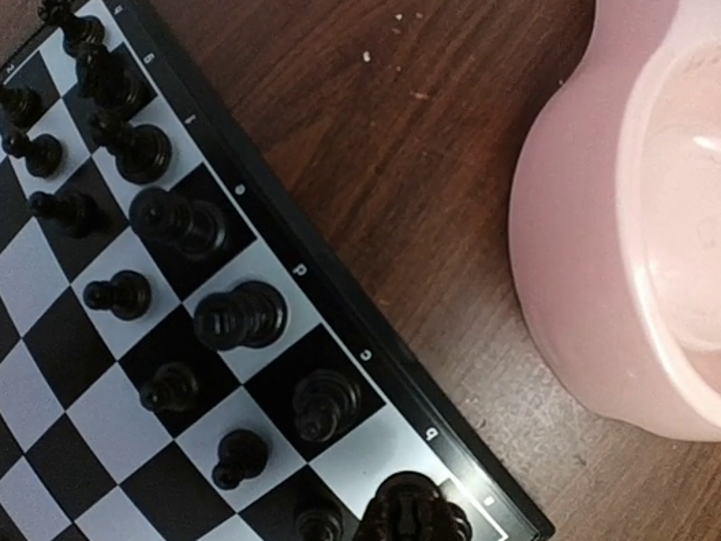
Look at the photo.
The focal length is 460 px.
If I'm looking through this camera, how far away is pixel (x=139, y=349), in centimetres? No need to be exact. 13 cm.
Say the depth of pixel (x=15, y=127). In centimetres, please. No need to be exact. 14 cm.
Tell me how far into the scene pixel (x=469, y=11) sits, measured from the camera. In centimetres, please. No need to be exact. 16 cm.
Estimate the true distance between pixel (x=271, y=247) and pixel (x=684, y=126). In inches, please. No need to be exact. 6 in.
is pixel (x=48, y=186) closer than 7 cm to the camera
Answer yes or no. No.
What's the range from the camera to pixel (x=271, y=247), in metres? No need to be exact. 0.14 m.
